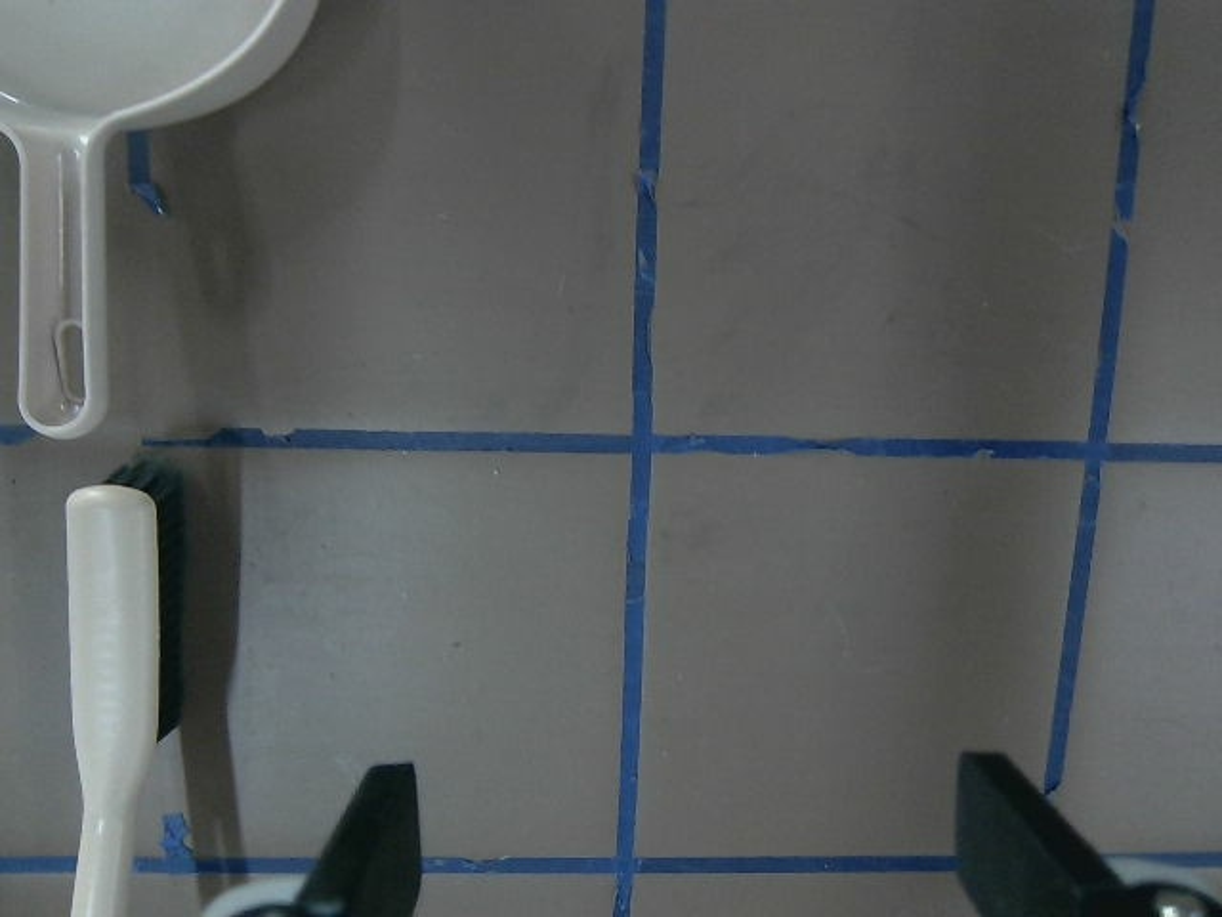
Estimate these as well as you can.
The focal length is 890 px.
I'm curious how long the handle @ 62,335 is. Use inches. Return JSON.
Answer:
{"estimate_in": 5.3}
